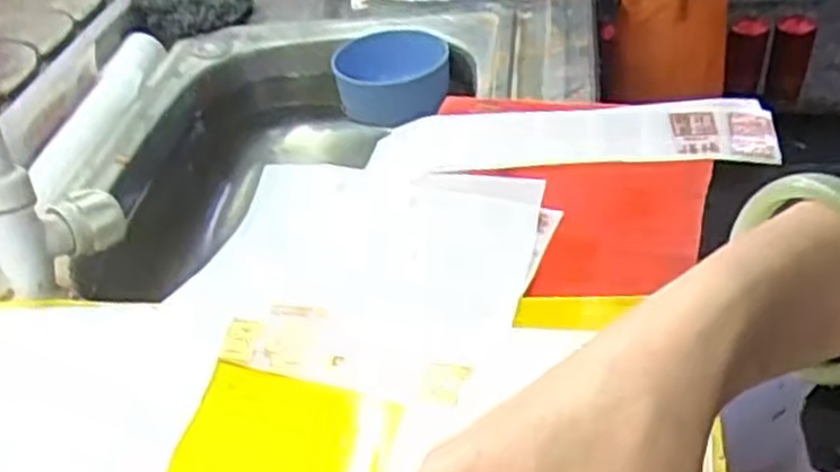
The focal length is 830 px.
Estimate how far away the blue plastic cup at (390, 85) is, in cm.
81.0
